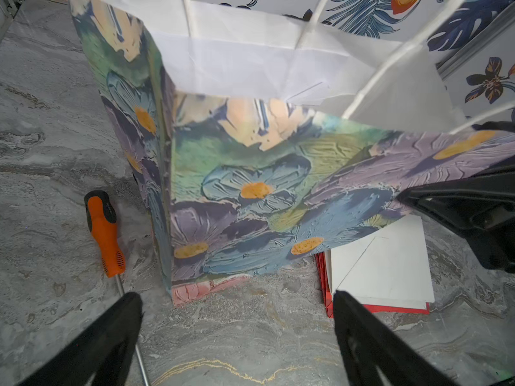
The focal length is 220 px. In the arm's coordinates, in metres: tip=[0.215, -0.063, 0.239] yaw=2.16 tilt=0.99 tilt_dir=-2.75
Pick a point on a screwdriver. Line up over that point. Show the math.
Screwdriver: pixel (104, 231)
Going straight down, the gripper lands at: (189, 306)
Offset right in the picture ~ -0.116 m
Offset up in the picture ~ 0.079 m
Picture right, in the arm's axes = (cos(yaw), sin(yaw)) = (cos(2.16), sin(2.16)) = (-0.556, 0.831)
Picture up, in the arm's axes = (-sin(yaw), cos(yaw)) = (-0.831, -0.556)
Move = offset right * picture right + offset up * picture up = -0.116 * (-0.556, 0.831) + 0.079 * (-0.831, -0.556) = (-0.001, -0.140) m
Goal = tip + move = (0.215, -0.063) + (-0.001, -0.140) = (0.214, -0.203) m
Distance to move = sqrt((-0.001)**2 + (-0.140)**2) = 0.140 m
Lined up already (within 0.02 m)? 0.140 >= 0.02, so no
